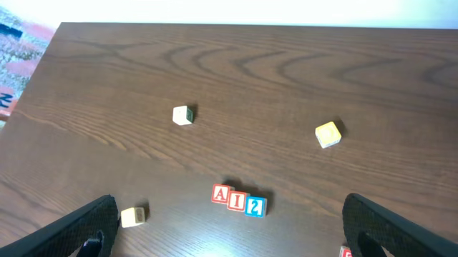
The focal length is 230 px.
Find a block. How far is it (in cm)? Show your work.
Position in the image: (326, 132)
Endpoints: (318, 139), (338, 129)
Size in pixels = sqrt((338 - 318)**2 + (139 - 129)**2) = 22 px
Real size ~ 3.4 cm
Depth = focal length * real size / size in pixels = 230 * 3.4 / 22 = 35.5 cm
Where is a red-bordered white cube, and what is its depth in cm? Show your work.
Position in the image: (237, 196)
Endpoints: (235, 210), (238, 191)
Size in pixels = sqrt((238 - 235)**2 + (210 - 191)**2) = 19 px
Real size ~ 3.1 cm
Depth = focal length * real size / size in pixels = 230 * 3.1 / 19 = 37.5 cm
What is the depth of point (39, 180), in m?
0.598
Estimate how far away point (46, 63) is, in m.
0.764
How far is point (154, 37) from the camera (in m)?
0.624
